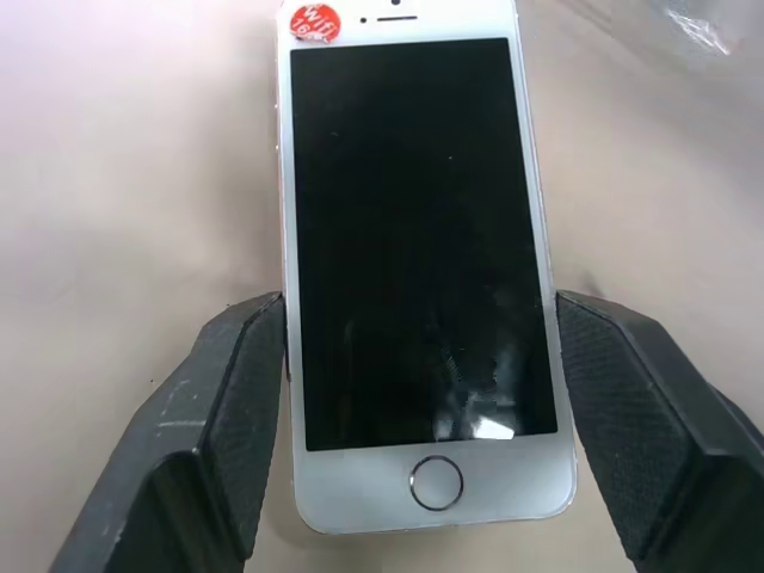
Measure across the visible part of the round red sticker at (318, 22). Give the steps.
Real size ≈ 1.1 cm
Opposite edges: (291, 22), (339, 22)
Size in pixels = 339 - 291 = 48 px
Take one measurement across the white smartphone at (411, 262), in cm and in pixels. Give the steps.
Real size ≈ 5.7 cm
Opposite edges: (285, 269), (547, 255)
Size in pixels = √((547 - 285)² + (269 - 255)²) = 262 px
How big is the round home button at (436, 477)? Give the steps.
Real size ≈ 1.1 cm
Opposite edges: (436, 455), (436, 510)
Size in pixels = 510 - 455 = 55 px
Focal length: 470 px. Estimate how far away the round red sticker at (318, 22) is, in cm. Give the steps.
Depth = focal length × real size / size in pixels = 470 × 1.1 / 48 = 10.8 cm
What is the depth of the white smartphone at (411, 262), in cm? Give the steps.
Depth = focal length × real size / size in pixels = 470 × 5.7 / 262 = 10.2 cm
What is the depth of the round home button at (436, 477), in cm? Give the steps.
Depth = focal length × real size / size in pixels = 470 × 1.1 / 55 = 9.4 cm
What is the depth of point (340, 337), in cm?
9.6
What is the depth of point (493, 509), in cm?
9.4
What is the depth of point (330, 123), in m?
0.108
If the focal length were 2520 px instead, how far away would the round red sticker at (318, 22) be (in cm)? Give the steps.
Depth = focal length × real size / size in pixels = 2520 × 1.1 / 48 = 57.8 cm
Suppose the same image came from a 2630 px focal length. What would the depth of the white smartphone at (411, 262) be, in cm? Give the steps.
Depth = focal length × real size / size in pixels = 2630 × 5.7 / 262 = 57.2 cm
